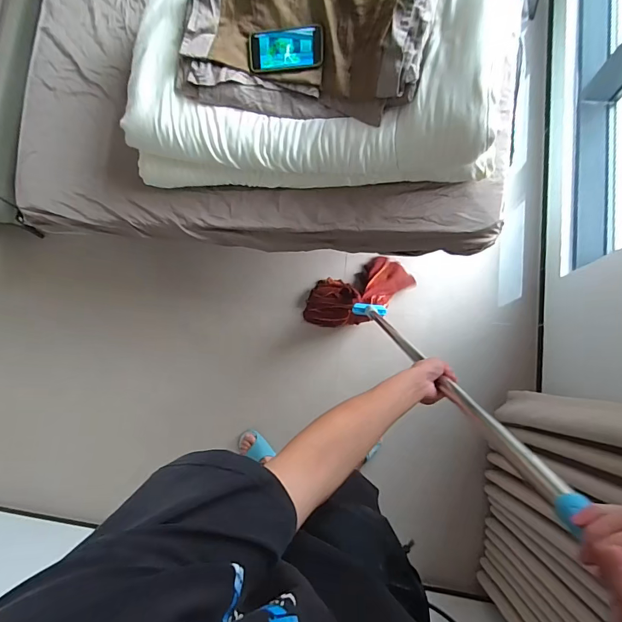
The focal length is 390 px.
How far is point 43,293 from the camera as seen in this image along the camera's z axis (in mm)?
1810

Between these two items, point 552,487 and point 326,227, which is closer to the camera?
point 552,487

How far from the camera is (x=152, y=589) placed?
0.560 ft

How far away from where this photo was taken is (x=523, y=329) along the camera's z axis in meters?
1.467

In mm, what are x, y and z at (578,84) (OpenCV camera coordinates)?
(886, -750, 1380)

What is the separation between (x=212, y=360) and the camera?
5.557 feet

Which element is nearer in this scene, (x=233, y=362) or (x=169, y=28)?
(x=169, y=28)

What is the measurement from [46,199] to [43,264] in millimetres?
790

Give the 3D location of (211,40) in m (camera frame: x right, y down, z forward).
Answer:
(-0.229, -0.612, 0.900)

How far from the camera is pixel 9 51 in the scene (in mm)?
1453

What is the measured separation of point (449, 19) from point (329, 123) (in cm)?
30.1

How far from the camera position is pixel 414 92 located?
0.842 meters

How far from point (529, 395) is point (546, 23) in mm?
1401

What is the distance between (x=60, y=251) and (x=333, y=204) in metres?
1.433

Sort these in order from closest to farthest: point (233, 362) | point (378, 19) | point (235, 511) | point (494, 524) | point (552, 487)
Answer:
point (235, 511) < point (552, 487) < point (378, 19) < point (494, 524) < point (233, 362)

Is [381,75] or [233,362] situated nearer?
[381,75]

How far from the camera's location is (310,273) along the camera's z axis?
1.585 m

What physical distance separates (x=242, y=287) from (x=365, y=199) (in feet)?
2.652

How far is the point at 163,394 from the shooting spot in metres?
1.574

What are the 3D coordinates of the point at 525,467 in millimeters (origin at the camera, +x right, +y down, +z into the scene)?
(216, 159, 399)

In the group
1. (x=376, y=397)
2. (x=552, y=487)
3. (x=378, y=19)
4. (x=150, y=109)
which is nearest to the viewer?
(x=552, y=487)

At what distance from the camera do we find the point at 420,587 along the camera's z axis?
0.495 metres

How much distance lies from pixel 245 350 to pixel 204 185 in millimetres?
810
